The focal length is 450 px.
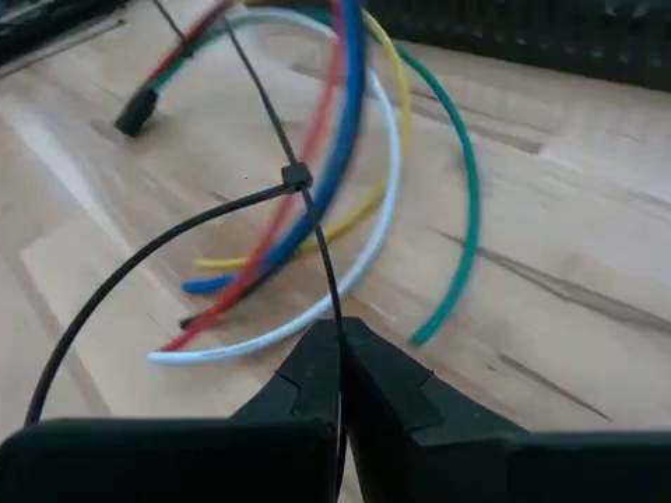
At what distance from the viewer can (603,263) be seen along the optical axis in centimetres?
18.8

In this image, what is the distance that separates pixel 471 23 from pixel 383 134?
106mm

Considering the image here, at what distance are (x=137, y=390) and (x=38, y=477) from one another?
158mm

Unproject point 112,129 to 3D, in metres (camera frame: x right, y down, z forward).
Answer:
(-0.167, -0.091, 0.324)

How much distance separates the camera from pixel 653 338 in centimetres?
16.5

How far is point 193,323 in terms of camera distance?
0.193m

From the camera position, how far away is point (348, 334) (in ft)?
0.308

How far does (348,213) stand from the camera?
0.746ft

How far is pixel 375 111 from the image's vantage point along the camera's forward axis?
284 millimetres

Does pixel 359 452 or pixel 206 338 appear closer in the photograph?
pixel 359 452

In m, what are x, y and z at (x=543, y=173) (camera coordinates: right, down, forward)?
(0.098, -0.037, 0.226)

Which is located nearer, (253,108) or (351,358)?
(351,358)

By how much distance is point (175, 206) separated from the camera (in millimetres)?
253

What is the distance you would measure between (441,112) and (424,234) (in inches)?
3.85

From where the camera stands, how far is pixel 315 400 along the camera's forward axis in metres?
0.065

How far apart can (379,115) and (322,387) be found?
236mm

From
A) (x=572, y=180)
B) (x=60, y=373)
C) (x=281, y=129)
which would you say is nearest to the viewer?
(x=60, y=373)
